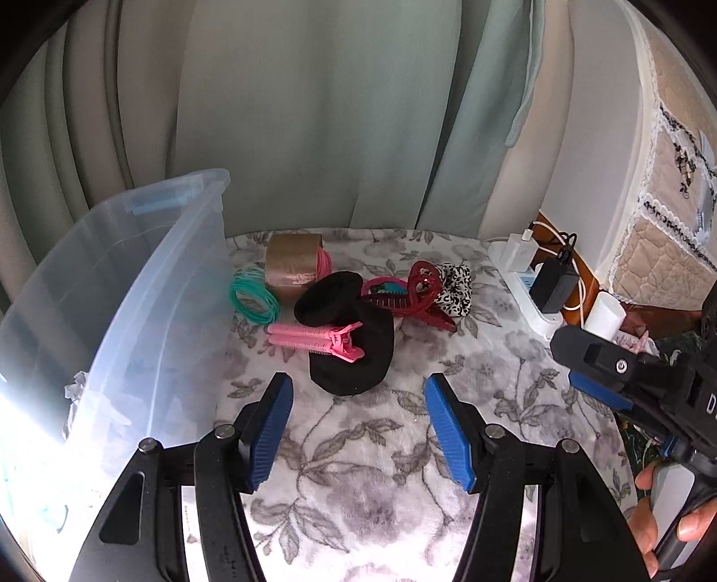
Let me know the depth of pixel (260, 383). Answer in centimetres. 25.0 cm
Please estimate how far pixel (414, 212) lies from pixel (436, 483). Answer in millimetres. 369 mm
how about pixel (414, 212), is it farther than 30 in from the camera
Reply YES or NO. NO
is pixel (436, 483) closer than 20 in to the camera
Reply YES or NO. YES
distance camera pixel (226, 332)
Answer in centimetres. 27.6 cm
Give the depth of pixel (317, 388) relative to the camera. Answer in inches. 9.8 in
